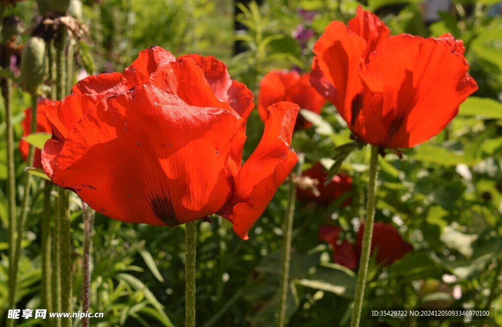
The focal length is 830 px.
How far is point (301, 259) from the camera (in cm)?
72.5
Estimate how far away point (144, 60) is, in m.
0.419
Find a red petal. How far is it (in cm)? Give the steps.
Location: (148, 158)
Opposite edges: (57, 159), (228, 155)
Size in the image = sqrt((228 - 57)**2 + (159 - 155)**2) = 171 px
True size ~ 7.8 cm
Depth = focal length * true size / size in the image = 830 * 7.8 / 171 = 37.9 cm
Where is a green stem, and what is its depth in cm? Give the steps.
Location: (46, 250)
Opposite edges: (46, 180), (46, 325)
Size in the image = 325 - 180 = 145 px
True size ~ 8.9 cm
Depth = focal length * true size / size in the image = 830 * 8.9 / 145 = 50.9 cm
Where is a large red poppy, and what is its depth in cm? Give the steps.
Location: (169, 144)
Opposite edges: (53, 136), (295, 156)
Size in the image = sqrt((295 - 53)**2 + (156 - 136)**2) = 243 px
True size ~ 11.2 cm
Depth = focal length * true size / size in the image = 830 * 11.2 / 243 = 38.3 cm
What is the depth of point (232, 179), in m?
0.406
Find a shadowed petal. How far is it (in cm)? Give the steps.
Location: (263, 169)
Opposite edges: (236, 232), (293, 104)
Size in the image = sqrt((293 - 236)**2 + (232 - 104)**2) = 140 px
True size ~ 6.6 cm
Depth = focal length * true size / size in the image = 830 * 6.6 / 140 = 39.1 cm
